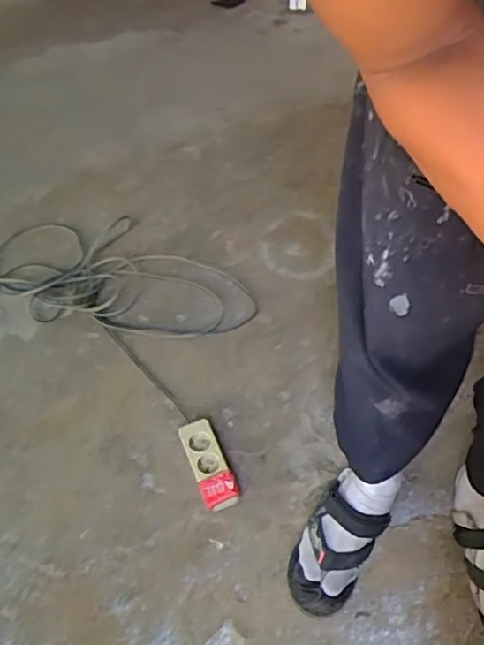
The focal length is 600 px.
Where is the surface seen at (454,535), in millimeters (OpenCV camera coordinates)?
(330, 332, 882)

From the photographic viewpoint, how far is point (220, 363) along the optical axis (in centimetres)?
118.5

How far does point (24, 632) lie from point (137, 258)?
2.723 feet

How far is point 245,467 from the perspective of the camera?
1.04 metres

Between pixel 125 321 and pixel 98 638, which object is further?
pixel 125 321

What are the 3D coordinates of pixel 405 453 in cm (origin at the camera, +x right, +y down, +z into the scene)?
(23.2, 18.6, 81.9)

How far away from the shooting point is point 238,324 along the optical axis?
4.187 feet

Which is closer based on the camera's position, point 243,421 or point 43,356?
point 243,421

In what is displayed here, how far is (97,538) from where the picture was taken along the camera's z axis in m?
0.97

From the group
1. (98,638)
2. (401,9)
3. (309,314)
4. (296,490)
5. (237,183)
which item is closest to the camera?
(401,9)

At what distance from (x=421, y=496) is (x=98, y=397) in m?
0.62

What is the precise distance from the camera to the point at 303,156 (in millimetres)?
1626

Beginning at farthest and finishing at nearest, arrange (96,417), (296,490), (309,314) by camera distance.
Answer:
1. (309,314)
2. (96,417)
3. (296,490)

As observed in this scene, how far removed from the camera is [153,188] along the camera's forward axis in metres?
1.70

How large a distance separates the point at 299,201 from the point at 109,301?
1.784ft

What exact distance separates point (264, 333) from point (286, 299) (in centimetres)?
11.0

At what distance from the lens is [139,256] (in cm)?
145.0

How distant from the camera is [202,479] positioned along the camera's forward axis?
994mm

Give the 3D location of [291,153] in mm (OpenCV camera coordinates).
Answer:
(134, -451, 1647)

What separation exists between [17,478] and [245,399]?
0.42 meters

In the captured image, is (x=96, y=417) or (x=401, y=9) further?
(x=96, y=417)

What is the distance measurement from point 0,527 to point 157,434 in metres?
0.29

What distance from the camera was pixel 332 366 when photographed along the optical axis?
1147 millimetres
